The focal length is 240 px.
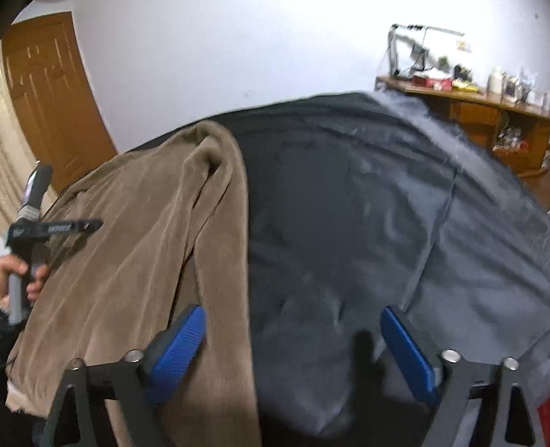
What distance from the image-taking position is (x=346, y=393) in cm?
10.0

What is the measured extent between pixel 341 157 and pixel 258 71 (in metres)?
1.521

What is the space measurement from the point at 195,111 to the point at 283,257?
5.802 ft

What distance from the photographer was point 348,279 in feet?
0.511

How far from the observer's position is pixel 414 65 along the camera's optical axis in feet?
4.284

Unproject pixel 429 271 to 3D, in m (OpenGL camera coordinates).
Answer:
(0.110, -0.033, -0.144)

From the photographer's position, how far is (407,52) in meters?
1.251

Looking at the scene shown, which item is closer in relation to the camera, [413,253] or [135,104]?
[413,253]

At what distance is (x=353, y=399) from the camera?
9.5 centimetres

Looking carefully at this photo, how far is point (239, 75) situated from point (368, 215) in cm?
165.6

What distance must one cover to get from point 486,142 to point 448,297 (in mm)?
1807

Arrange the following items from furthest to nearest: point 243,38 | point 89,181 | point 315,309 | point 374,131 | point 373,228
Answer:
1. point 243,38
2. point 89,181
3. point 374,131
4. point 373,228
5. point 315,309

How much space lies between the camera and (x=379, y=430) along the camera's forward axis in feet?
0.255

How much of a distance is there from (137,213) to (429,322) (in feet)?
1.101

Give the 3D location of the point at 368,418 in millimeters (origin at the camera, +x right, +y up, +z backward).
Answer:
(46, -98, -85)

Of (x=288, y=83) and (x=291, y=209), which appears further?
(x=288, y=83)

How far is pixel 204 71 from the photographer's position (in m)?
1.399

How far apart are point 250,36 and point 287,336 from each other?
174.7cm

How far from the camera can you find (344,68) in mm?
1415

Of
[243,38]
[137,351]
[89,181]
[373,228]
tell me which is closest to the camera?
[137,351]

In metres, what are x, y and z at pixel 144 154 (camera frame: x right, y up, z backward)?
(-0.305, 0.163, -0.484)

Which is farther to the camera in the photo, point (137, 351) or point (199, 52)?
point (199, 52)

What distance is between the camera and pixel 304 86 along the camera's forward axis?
4.969ft
